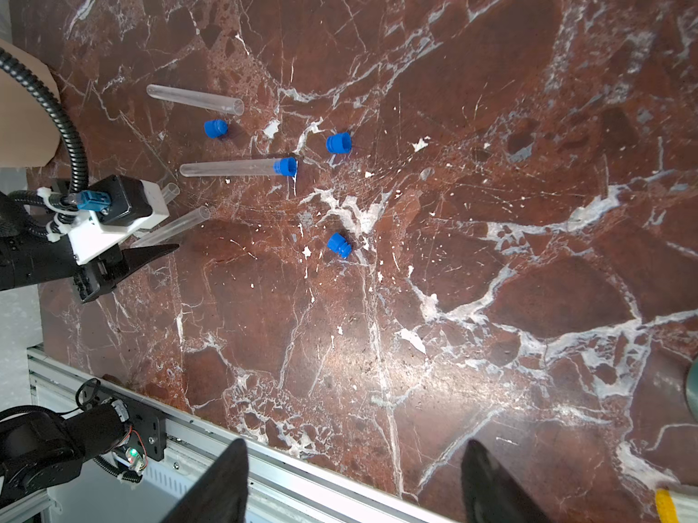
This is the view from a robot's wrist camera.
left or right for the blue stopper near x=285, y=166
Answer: left
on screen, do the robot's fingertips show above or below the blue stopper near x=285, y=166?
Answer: below
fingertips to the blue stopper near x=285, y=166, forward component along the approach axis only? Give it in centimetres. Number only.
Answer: 25.0
